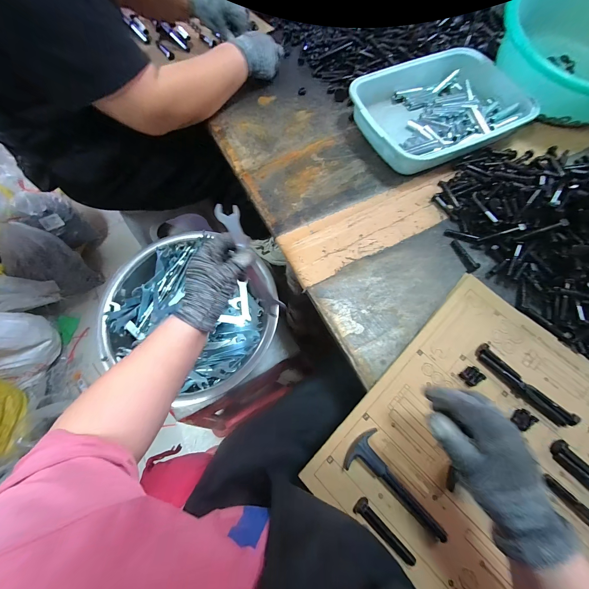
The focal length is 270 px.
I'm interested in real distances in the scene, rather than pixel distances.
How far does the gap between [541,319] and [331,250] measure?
0.335 meters

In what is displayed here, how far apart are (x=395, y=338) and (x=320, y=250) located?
184 mm

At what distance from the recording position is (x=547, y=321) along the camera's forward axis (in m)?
0.401

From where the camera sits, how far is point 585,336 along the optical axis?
0.385 meters

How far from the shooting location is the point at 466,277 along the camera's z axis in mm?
410

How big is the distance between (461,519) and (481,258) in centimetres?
36.7

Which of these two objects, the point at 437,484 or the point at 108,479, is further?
the point at 437,484

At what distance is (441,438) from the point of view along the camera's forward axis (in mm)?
247

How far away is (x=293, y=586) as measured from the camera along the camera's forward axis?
0.550ft

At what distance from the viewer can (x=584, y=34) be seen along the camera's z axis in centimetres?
58.6

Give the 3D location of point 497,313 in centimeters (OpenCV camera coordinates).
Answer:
(30.4, 2.8, 39.9)

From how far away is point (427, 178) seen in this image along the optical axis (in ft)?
1.684

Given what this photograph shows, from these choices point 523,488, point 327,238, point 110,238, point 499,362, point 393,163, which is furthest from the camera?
point 110,238

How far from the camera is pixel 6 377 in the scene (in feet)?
3.338

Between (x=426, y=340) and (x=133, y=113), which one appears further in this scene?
(x=133, y=113)

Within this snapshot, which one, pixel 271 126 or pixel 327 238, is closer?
pixel 327 238

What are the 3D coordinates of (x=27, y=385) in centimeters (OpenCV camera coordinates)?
(-102.7, 34.9, 102.6)

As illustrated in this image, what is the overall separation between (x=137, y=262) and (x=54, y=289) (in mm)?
856

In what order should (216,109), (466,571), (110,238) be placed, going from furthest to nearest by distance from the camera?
(110,238)
(216,109)
(466,571)

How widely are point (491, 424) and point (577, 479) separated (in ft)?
0.714

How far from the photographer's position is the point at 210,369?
507mm

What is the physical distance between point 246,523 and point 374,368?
9.41 inches

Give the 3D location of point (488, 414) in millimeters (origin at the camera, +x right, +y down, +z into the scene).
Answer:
(173, 107, 237)
